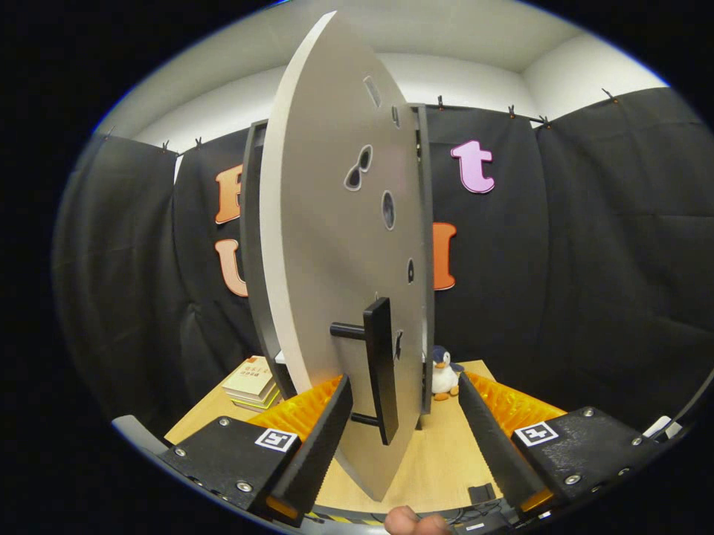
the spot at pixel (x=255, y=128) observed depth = 46 cm.
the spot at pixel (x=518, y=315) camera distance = 84 cm.
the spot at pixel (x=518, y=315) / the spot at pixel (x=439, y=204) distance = 63 cm.
